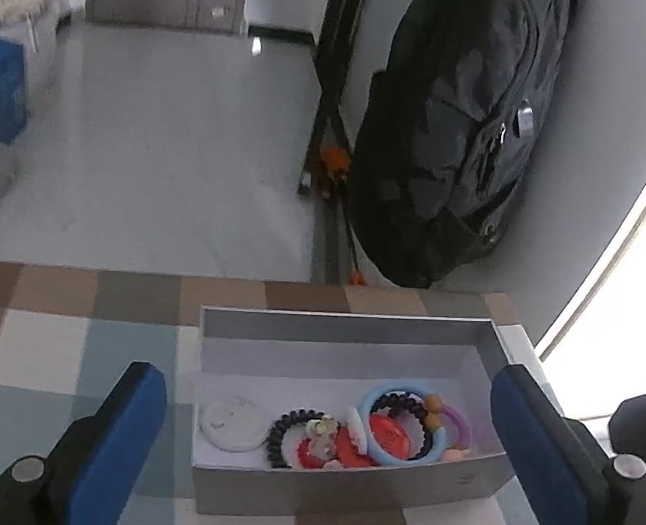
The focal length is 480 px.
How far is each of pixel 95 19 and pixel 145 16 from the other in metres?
0.277

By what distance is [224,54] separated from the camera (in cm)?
199.1

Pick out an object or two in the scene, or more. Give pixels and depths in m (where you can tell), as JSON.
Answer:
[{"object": "black beaded bracelet", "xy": [285, 429]}, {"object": "light blue ring", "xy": [398, 429]}, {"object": "shallow grey box", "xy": [350, 486], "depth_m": 0.208}, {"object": "purple ring", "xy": [460, 426]}]

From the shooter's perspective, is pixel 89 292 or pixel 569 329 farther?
pixel 569 329

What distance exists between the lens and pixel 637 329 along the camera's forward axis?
52.4 centimetres

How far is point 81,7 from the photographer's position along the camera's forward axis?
196.4cm

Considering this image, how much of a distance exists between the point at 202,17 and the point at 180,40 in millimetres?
216

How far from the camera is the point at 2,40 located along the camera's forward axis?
0.981 m

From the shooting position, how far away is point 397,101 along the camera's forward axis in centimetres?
54.1

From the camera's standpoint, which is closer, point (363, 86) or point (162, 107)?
point (363, 86)

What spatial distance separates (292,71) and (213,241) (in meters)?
1.257

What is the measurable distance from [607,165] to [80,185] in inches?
44.10

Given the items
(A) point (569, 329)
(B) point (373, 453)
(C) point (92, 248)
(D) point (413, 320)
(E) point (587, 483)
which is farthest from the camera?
(C) point (92, 248)

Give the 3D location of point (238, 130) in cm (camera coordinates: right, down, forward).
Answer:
(-27.0, -41.8, 145.3)

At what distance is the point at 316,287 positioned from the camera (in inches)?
14.61

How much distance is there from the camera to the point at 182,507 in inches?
8.64

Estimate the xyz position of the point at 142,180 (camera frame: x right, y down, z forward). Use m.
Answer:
(-0.463, -0.207, 1.141)

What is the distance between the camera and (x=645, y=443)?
0.095m
